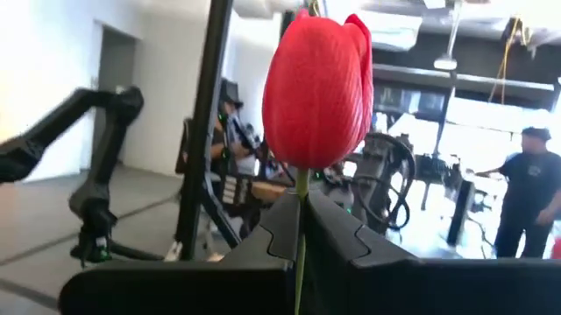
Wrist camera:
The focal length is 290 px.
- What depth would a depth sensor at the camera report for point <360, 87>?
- About 0.095 metres.
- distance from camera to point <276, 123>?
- About 0.096 metres from the camera.
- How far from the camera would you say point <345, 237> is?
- Somewhere near 0.068 metres.
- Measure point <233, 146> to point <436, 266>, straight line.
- Approximately 1.870 metres.
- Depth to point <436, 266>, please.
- Its depth is about 0.035 metres.
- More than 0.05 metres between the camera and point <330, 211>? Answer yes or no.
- yes
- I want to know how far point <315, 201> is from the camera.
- The depth is 0.092 metres.
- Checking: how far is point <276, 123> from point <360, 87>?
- About 0.031 metres, straight-line.
